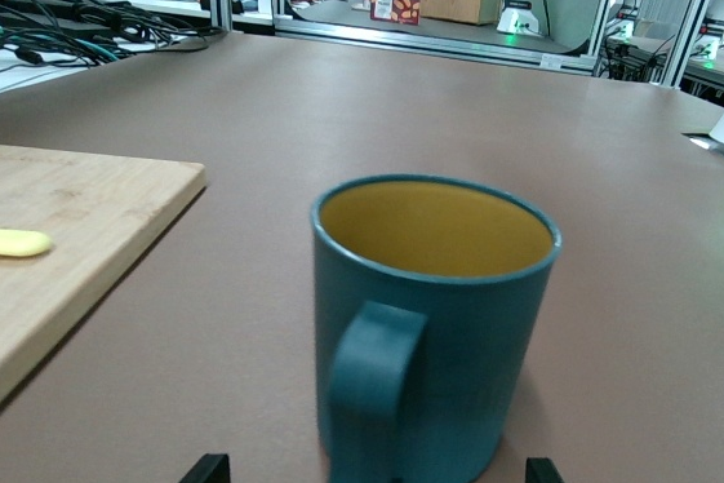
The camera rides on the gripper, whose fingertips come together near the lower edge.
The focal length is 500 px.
Looking at this photo, what's the depth of the cup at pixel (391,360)? Answer: The cup sits about 12.3 cm away.
What lateral correction lines the TCP up with the cup? Answer: Roughly 0.5 cm right.
